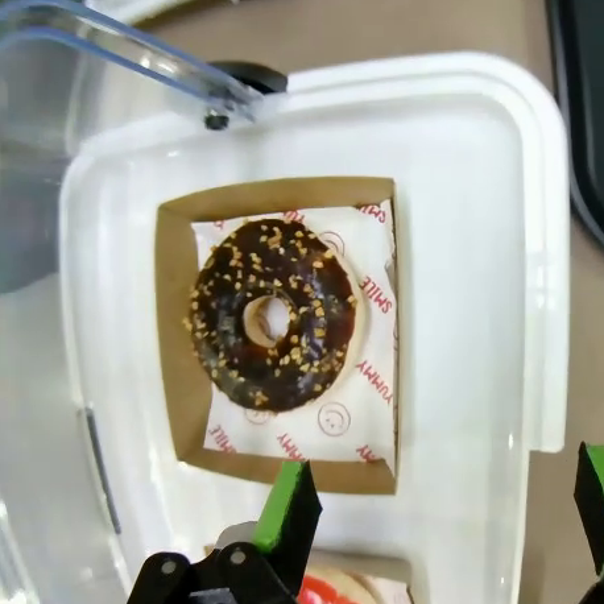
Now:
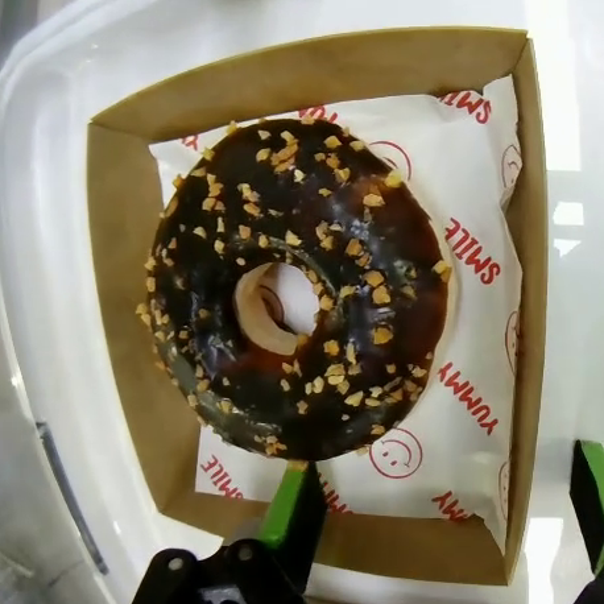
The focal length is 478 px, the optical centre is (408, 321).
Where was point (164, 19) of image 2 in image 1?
[200, 142]
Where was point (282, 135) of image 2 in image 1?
[274, 228]
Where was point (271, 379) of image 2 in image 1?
[261, 359]
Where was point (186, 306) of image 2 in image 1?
[216, 318]
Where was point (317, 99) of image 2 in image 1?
[293, 206]
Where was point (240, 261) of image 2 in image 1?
[249, 294]
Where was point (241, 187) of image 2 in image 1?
[252, 255]
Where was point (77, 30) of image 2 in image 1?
[141, 140]
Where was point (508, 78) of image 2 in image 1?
[388, 200]
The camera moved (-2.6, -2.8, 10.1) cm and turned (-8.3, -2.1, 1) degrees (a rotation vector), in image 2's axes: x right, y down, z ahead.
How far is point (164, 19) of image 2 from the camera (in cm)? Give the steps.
Same point in image 1: (200, 142)
Lens distortion: too large to triangulate
Estimated depth ~ 13.0 cm
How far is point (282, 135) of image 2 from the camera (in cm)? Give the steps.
Same point in image 1: (274, 228)
Lens distortion: too large to triangulate
Estimated depth ~ 10.7 cm
